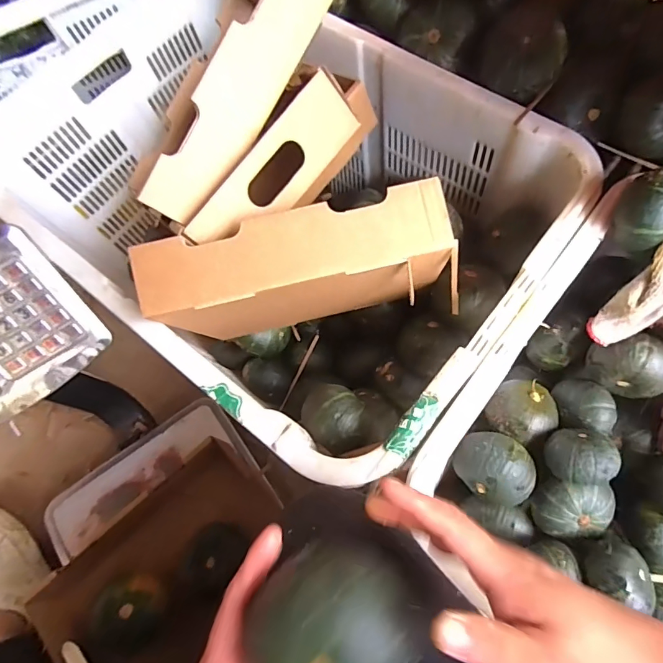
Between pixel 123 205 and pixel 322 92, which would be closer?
pixel 322 92

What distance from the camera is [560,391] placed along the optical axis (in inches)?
20.08

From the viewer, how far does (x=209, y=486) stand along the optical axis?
2.019ft

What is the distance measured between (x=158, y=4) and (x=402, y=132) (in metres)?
0.405

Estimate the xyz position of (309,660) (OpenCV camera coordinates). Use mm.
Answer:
(-9, 154, 202)

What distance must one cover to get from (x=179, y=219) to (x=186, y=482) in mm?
349

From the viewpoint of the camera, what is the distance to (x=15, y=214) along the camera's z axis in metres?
0.534

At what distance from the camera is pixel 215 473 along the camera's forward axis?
61.5 centimetres

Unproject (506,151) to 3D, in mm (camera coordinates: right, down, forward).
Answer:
(219, -222, 538)

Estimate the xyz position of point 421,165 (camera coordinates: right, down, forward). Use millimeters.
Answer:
(140, -250, 669)

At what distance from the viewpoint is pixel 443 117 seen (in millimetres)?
565

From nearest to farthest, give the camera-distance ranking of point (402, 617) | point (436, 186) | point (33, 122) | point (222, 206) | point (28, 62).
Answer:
point (402, 617) < point (436, 186) < point (222, 206) < point (33, 122) < point (28, 62)

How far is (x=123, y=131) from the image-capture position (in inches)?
29.30

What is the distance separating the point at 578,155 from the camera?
46.6 centimetres

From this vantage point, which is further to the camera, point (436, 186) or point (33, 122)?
point (33, 122)

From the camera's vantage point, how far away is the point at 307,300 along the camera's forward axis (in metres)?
0.624

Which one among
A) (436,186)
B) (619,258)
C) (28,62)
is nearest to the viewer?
(436,186)

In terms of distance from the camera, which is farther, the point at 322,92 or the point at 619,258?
the point at 619,258

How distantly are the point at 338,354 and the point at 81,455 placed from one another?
0.496 meters

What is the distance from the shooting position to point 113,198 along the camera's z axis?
2.559ft

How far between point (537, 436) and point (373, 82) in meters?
0.505

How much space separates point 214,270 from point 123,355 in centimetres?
41.9

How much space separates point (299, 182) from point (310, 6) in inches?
6.59
